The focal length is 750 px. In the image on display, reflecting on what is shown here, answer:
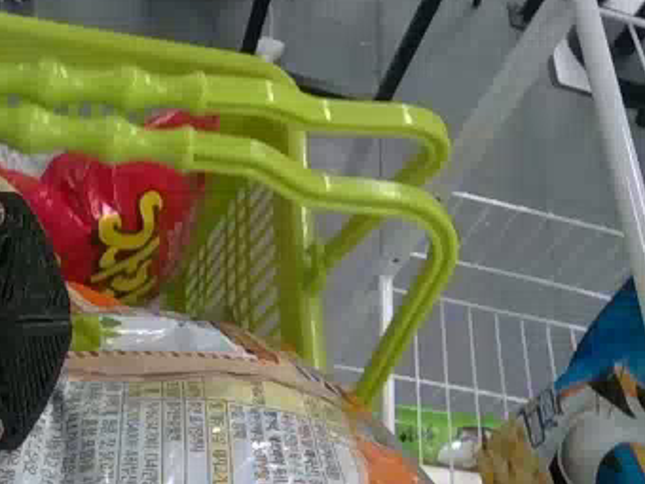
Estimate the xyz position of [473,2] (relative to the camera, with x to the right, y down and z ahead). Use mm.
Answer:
(427, -675, 2192)

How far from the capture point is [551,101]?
2043mm

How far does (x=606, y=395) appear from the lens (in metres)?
0.447

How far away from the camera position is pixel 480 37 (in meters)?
2.100

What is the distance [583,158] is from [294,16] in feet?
2.673

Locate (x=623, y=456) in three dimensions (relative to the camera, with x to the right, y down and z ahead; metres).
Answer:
(0.173, 0.123, 0.418)

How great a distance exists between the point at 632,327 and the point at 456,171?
148mm

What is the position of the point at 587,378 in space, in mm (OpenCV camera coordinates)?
(168, 87, 469)

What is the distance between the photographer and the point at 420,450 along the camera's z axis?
0.755 meters

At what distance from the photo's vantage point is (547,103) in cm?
203.2

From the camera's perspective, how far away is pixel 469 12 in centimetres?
216.2

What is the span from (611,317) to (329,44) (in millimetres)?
1530

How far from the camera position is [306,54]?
184.7 cm

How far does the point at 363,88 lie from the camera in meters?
1.828

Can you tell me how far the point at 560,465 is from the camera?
1.481 ft
